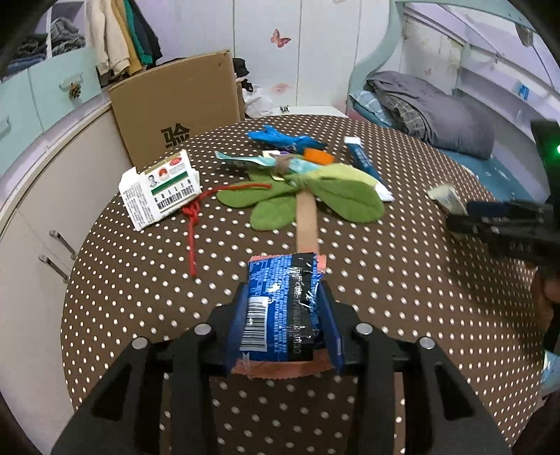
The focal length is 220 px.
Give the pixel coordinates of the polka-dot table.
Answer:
(403, 280)

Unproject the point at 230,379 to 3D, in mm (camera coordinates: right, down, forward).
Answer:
(-30, 85, 102)

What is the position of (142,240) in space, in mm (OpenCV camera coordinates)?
(-128, 7, 167)

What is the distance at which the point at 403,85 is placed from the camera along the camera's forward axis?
3.086 feet

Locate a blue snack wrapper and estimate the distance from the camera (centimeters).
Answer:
(280, 308), 10.7 centimeters

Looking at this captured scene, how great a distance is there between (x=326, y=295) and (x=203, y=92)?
0.726 meters

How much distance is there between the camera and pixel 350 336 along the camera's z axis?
0.072 m

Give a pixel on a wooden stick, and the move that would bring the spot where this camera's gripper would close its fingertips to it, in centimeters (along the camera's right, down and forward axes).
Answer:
(308, 203), offset (2.4, -6.1, 5.5)

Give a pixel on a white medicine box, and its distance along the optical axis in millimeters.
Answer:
[161, 189], 173 millimeters

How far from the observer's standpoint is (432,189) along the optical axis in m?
0.212

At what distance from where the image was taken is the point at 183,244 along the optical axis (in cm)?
16.5

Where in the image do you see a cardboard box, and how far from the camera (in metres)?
[179,105], 0.565 metres

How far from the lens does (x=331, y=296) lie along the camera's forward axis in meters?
0.099

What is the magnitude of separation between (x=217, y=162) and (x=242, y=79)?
3.381ft

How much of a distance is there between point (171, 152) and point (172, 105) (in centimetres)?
47.3

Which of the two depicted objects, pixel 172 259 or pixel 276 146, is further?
pixel 276 146

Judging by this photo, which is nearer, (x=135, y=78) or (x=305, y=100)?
(x=135, y=78)

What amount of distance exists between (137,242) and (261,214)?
4.69 inches

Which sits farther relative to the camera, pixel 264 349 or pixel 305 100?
pixel 305 100

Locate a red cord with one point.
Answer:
[193, 224]

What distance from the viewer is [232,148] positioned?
26.5cm

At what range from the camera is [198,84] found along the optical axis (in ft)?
1.736

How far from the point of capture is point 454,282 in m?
0.136
